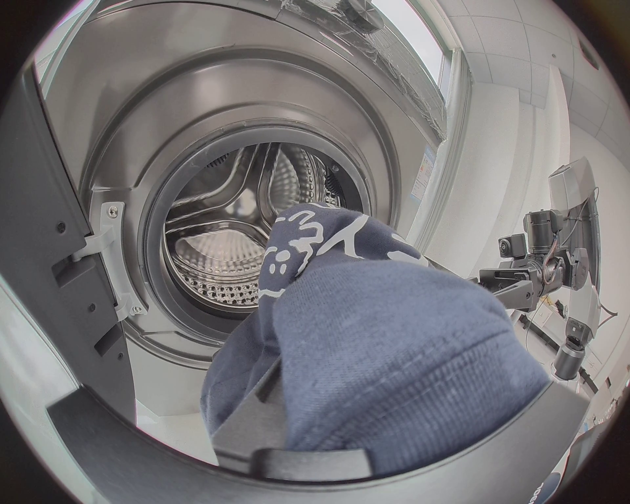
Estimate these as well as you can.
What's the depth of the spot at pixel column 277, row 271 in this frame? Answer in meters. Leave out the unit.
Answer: 0.106
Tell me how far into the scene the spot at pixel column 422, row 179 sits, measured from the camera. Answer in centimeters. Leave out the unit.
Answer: 29.2
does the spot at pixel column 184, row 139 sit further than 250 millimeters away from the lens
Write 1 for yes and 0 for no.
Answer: 0
